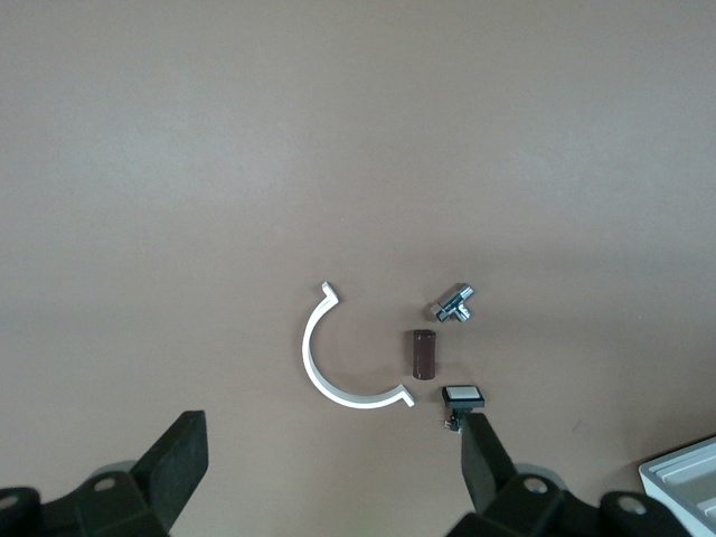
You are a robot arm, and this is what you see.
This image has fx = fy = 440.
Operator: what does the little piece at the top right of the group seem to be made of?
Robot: it looks like shiny metal.
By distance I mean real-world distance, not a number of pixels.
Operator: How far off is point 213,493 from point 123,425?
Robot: 15.7 cm
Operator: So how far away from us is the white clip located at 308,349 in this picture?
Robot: 56.5 cm.
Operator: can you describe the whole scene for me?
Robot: a few small items sit close together on a plain beige surface, including a curved white piece, a dark brown cylinder, a shiny silver fitting and a small black part. two black gripper fingers reach in from the bottom edge, and the corner of a pale container shows at the lower right.
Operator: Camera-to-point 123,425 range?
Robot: I'd say 58.7 cm.
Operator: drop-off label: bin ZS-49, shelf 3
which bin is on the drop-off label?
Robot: the label says bin ZS-49.
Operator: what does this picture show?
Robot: it shows a robot gripper's view of a few small parts lying on a plain beige surface.
